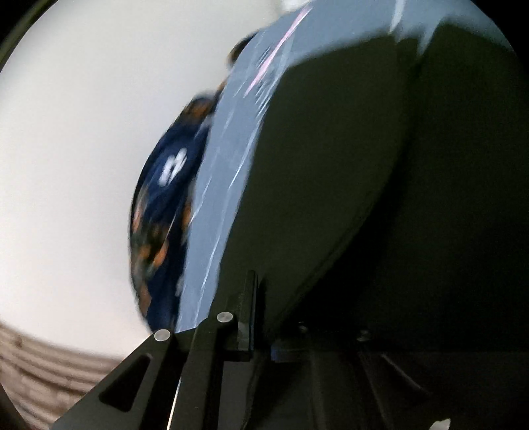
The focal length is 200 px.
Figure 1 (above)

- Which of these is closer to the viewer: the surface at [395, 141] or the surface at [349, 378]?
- The surface at [349, 378]
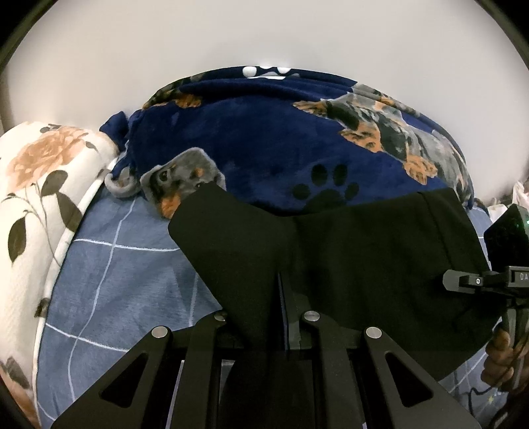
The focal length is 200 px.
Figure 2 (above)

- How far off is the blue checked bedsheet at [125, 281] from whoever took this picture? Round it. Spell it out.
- Seventeen centimetres
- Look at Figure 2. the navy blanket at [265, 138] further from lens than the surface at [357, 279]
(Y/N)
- Y
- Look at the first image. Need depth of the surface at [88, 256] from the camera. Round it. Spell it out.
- Fifty-three centimetres
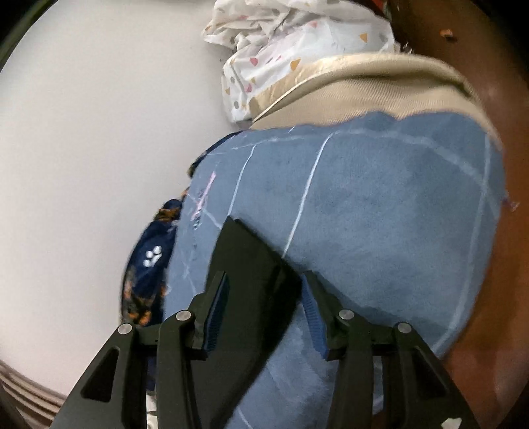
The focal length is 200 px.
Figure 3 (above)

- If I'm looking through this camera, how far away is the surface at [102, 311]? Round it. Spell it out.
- Sixty centimetres
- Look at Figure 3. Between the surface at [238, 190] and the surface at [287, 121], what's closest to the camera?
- The surface at [238, 190]
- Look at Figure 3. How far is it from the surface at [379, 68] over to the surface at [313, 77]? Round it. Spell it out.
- Thirteen centimetres
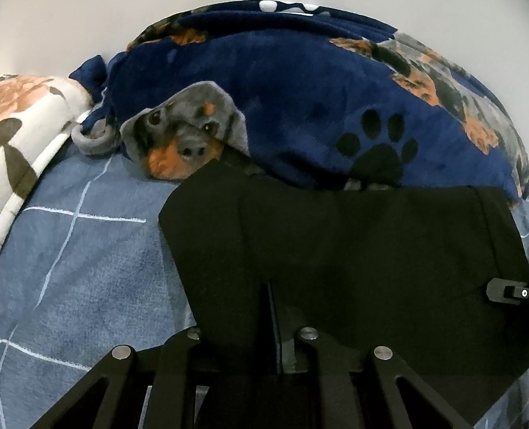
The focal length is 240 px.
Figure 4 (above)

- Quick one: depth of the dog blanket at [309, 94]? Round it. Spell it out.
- Seventeen centimetres
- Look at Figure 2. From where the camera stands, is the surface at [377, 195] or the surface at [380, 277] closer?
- The surface at [380, 277]
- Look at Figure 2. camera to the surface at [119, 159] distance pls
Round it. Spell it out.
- Twenty-seven centimetres
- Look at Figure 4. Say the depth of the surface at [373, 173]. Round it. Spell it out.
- Nineteen centimetres
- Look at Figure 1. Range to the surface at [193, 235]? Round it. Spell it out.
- Forty centimetres
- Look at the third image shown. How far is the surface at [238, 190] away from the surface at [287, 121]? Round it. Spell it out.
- Sixteen centimetres
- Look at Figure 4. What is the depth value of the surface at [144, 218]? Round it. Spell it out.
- Sixteen centimetres
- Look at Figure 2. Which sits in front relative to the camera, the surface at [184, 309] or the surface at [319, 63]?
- The surface at [184, 309]
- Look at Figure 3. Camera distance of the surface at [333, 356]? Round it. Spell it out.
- Six centimetres
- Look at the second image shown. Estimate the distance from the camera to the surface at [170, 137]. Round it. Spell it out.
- Twenty-three centimetres
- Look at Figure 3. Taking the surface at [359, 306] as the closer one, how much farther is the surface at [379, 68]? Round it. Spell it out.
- Ten centimetres
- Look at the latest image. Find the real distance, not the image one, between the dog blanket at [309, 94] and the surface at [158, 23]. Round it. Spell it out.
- Twenty-four centimetres
